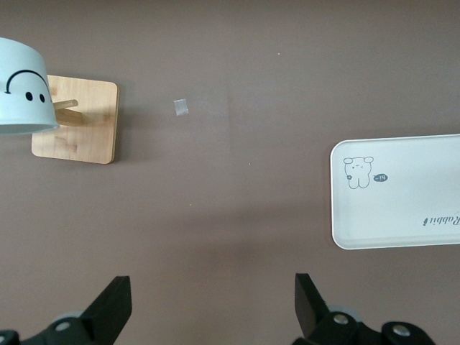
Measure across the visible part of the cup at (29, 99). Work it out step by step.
Physical size: about 9.7 cm
Edge pixels: (29, 47), (29, 133)
Size in pixels = 133 - 47 = 86 px
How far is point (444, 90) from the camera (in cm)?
53.8
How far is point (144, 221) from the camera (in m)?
0.563
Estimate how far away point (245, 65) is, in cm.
53.8
